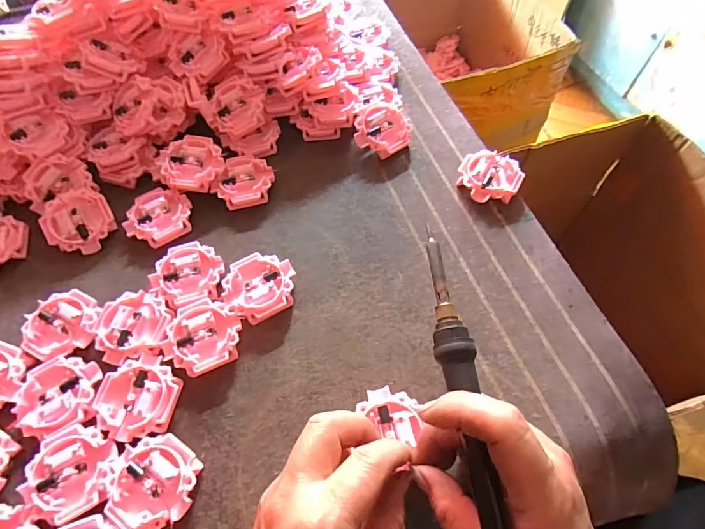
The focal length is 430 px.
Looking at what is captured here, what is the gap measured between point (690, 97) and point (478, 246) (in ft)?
3.75

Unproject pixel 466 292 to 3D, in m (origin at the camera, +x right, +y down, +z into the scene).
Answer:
(0.089, 0.022, 0.334)

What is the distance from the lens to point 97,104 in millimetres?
391

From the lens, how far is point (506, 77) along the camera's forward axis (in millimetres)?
742

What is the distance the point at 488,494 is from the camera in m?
0.20

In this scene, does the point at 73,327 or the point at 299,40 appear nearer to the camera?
the point at 73,327

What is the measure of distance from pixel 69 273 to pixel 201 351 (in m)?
0.15

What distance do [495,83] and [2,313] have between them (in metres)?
0.75

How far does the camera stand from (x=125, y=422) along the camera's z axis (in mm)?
280

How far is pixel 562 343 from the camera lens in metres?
0.31

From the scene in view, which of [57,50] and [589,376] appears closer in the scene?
[589,376]

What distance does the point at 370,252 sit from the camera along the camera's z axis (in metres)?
0.35

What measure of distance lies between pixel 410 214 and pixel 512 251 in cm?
9.0

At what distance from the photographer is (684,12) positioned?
1034 mm

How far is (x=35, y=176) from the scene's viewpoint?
368mm

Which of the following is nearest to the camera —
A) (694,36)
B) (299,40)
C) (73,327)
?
(73,327)

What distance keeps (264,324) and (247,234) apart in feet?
0.28

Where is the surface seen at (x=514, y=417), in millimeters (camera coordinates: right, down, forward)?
(74, 70, 196)

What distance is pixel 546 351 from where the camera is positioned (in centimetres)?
30.6

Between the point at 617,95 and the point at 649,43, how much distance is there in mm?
175

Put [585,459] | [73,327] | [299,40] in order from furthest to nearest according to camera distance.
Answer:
[299,40], [73,327], [585,459]

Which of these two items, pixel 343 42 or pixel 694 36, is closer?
pixel 343 42

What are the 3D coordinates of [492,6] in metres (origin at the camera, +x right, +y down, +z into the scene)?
(0.308, -0.568, 0.943)
